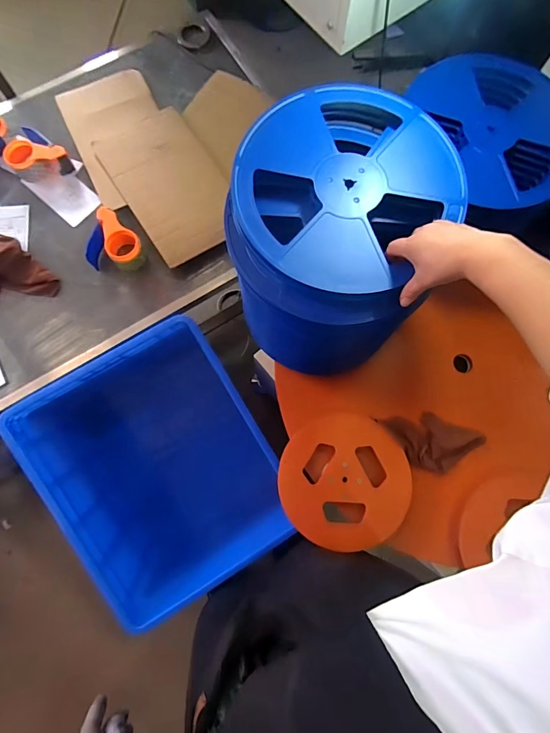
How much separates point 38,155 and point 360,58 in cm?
141.3

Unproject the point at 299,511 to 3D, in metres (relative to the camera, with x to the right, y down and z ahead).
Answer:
(0.051, 0.296, 0.776)

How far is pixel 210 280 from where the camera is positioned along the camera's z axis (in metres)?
0.96

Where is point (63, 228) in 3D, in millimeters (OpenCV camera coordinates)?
(-546, -358, 983)

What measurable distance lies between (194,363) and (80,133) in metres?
0.69

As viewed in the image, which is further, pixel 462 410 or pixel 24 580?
pixel 24 580

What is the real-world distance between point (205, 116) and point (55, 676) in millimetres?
2031

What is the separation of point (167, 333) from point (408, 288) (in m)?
0.60

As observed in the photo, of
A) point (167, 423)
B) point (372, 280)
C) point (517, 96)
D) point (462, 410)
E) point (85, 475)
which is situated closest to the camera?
point (372, 280)

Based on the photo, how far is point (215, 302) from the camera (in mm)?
1394

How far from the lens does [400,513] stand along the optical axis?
78.1 cm

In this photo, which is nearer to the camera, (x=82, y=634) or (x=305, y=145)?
(x=305, y=145)

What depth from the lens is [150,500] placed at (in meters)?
1.12

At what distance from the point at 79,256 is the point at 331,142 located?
28.09 inches

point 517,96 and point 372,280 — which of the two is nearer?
point 372,280

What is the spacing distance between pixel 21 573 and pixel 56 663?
0.41 m

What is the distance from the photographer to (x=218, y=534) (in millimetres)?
1131

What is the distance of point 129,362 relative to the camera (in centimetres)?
111.8

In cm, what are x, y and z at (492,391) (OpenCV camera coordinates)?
(48.9, 5.6, 85.3)

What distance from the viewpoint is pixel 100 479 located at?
1053mm

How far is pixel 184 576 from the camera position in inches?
41.60

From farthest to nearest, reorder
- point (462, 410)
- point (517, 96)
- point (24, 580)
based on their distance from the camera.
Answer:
point (24, 580)
point (462, 410)
point (517, 96)

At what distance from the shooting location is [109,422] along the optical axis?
1100 mm
